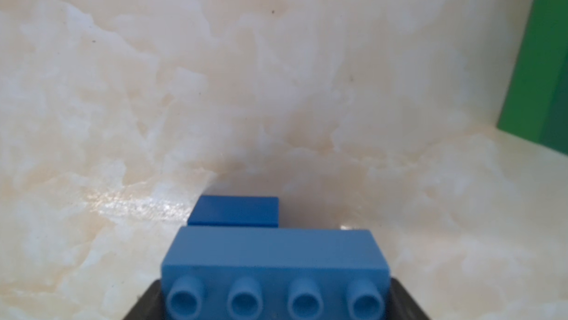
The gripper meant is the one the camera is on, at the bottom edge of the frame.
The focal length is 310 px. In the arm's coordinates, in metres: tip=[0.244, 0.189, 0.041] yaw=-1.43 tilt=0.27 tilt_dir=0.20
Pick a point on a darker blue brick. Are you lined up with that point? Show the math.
Darker blue brick: pixel (234, 212)
Where the gripper would land: (276, 304)
Gap right in the image: about -0.015 m
Gap up in the image: about 0.019 m
Image right, in the arm's axes = (cos(yaw), sin(yaw)) = (cos(-1.43), sin(-1.43)) = (0.140, -0.990)
Image up, in the arm's axes = (-sin(yaw), cos(yaw)) = (0.990, 0.140)
Move = gap right * image right + gap up * image up = -0.015 * (0.140, -0.990) + 0.019 * (0.990, 0.140) = (0.017, 0.018) m
Goal = tip + move = (0.244, 0.189) + (0.017, 0.018) = (0.261, 0.207) m
Length of the move = sqrt(0.017^2 + 0.018^2) = 0.025 m
Lined up (within 0.02 m)? 0.025 >= 0.02, so no
